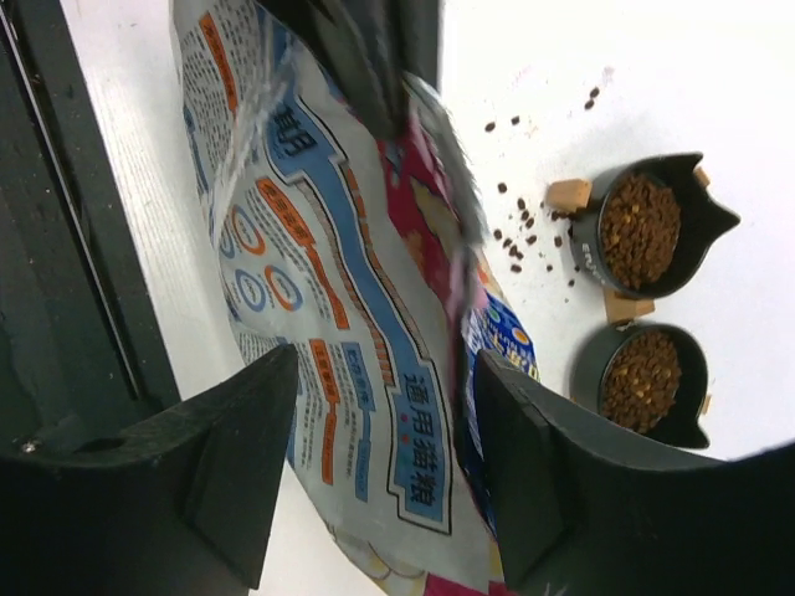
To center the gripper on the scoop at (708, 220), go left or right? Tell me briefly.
Right, that's it.
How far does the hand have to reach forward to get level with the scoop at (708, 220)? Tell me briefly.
Something like 25.6 centimetres.
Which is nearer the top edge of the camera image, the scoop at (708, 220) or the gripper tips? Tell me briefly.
The scoop at (708, 220) is closer to the top edge than the gripper tips.
